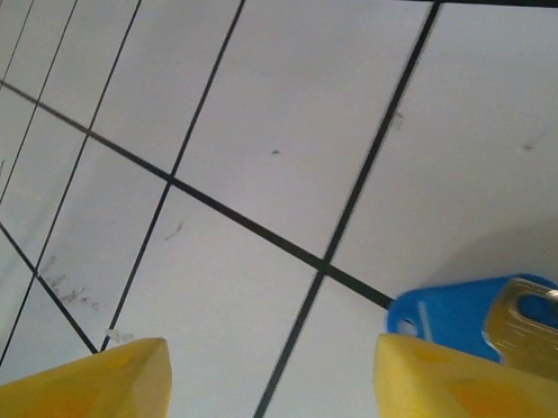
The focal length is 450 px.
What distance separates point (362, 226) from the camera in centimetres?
15.1

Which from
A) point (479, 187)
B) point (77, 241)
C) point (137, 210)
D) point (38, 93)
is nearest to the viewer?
point (479, 187)

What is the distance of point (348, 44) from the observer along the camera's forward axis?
0.169 meters

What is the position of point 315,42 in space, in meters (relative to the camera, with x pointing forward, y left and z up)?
(0.179, -0.015, 0.068)

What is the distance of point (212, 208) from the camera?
0.648 ft

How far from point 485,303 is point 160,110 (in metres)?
0.185

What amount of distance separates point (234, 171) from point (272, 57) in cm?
5.2

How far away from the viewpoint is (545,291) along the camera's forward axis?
0.114 meters

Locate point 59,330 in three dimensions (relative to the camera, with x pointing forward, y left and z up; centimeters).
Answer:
(25.7, 12.9, -7.2)

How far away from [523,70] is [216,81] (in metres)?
0.133

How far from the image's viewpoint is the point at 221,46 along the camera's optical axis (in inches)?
8.51

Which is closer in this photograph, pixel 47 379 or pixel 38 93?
pixel 47 379

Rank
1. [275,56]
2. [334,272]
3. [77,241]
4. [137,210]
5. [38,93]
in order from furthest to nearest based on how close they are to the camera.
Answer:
[38,93]
[77,241]
[137,210]
[275,56]
[334,272]

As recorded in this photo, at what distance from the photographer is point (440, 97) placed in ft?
0.468

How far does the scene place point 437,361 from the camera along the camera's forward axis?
0.078 metres

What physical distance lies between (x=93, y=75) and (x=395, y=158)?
0.758 ft

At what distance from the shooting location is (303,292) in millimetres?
160

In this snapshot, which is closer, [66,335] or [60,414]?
[60,414]

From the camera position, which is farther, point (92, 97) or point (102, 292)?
point (92, 97)

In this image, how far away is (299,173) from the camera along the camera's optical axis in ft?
0.561

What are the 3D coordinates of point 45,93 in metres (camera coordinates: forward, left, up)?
(0.338, 0.184, 0.091)

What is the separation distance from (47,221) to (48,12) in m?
0.200

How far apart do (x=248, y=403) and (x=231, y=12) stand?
0.177 metres
